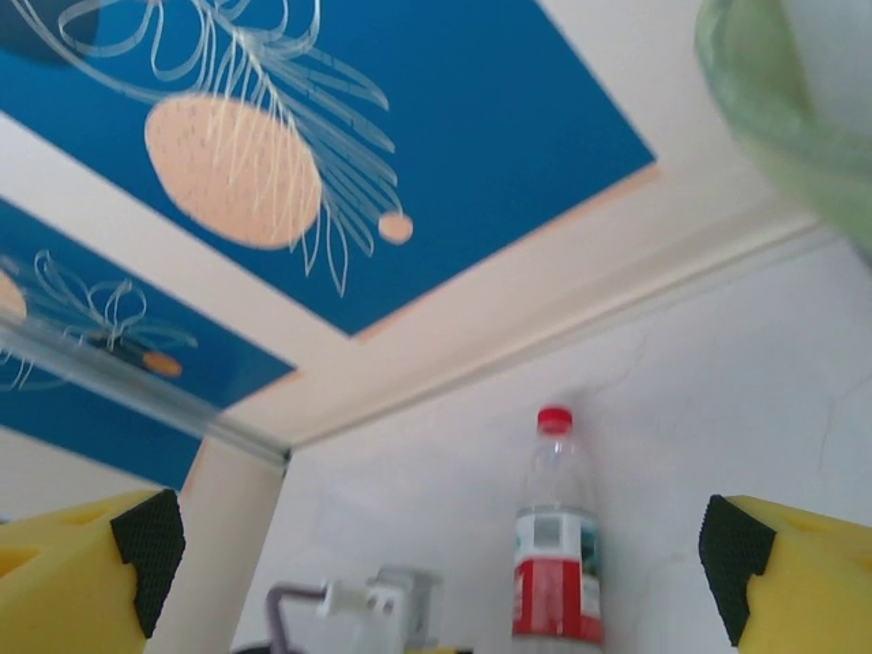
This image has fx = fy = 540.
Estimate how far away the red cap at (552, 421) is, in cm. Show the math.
Physical size ≈ 3.0 cm
Opposite edges: (538, 421), (572, 421)
Apparent size = 572 - 538 = 34 px
Depth = focal length · physical size / apparent size = 540 · 3.0 / 34 = 47.6 cm
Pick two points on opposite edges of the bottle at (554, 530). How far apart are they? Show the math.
Physical size ≈ 6.1 cm
Opposite edges: (517, 530), (596, 530)
Apparent size = 596 - 517 = 79 px
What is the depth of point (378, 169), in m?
0.47
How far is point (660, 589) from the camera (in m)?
0.38
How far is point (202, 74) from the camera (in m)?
0.42
